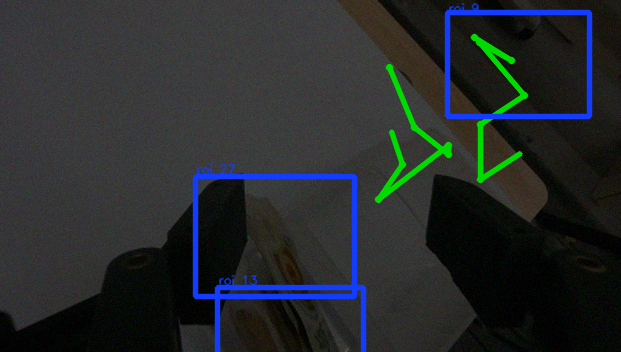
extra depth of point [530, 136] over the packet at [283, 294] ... 1186 mm
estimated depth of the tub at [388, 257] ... 313 mm
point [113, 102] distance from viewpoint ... 307 mm
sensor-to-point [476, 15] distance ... 1548 mm
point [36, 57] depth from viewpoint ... 305 mm
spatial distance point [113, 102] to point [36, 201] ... 110 mm
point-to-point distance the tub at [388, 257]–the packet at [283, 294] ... 207 mm
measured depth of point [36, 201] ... 258 mm
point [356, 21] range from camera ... 462 mm
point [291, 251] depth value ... 160 mm
